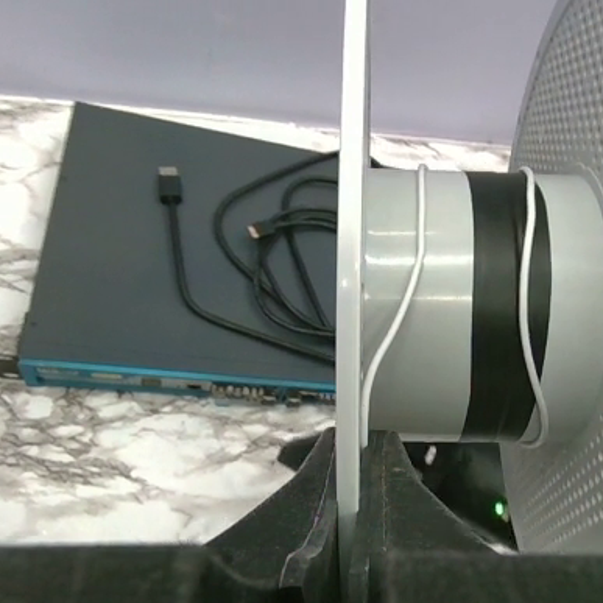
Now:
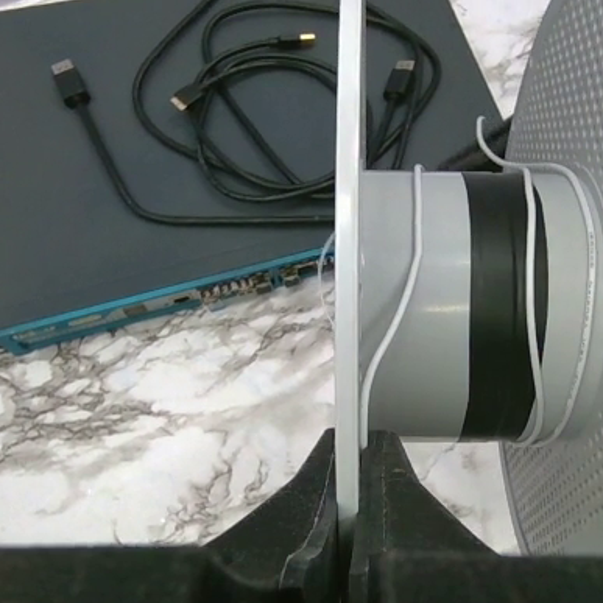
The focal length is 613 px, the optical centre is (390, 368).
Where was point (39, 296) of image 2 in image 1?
[77, 342]
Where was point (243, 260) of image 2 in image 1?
[262, 373]
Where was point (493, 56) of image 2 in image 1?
hidden
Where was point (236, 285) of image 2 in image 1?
[247, 391]
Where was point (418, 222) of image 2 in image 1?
moved
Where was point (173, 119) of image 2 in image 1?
[243, 242]
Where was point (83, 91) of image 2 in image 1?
[178, 194]
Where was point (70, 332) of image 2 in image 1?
[87, 382]
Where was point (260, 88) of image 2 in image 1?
[321, 243]
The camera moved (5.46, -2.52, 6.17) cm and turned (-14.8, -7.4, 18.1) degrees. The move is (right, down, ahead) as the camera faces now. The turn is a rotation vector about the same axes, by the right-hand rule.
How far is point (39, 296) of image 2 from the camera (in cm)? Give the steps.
In image 1: (77, 342)
Lens distortion: small
Corrected for the turn = (77, 342) rotated by (14.8, 7.4, -18.1) degrees = (147, 272)
Shift in x = 147 - 39 = 108 px
Pixels from centre = 147 - 390 = -243 px
Depth = (focal length · move right - pixels from centre · move ahead) / shift = (613 · 5.46 - (-243) · 6.17) / 108 = (3346.98 - (-1499.31)) / 108 = 4846.29 / 108 = 44.9 cm
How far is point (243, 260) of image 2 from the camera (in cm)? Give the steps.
In image 1: (262, 373)
Lens distortion: small
Corrected for the turn = (262, 373) rotated by (14.8, 7.4, -18.1) degrees = (323, 243)
Shift in x = 323 - 243 = 80 px
Pixels from centre = 323 - 390 = -67 px
Depth = (focal length · move right - pixels from centre · move ahead) / shift = (613 · 5.46 - (-67) · 6.17) / 80 = (3346.98 - (-413.39)) / 80 = 3760.37 / 80 = 47.0 cm
